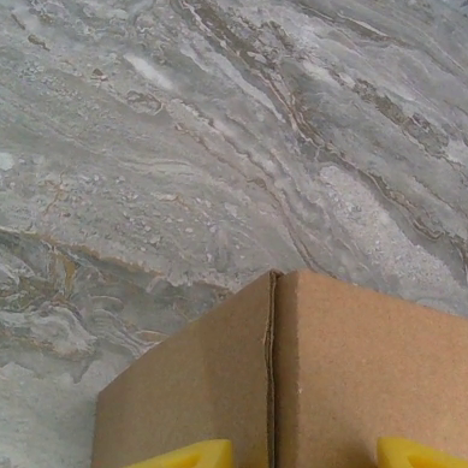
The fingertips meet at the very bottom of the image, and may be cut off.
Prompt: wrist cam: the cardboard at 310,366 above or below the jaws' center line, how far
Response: up 1.4 cm

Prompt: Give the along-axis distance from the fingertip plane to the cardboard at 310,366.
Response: 1.4 cm

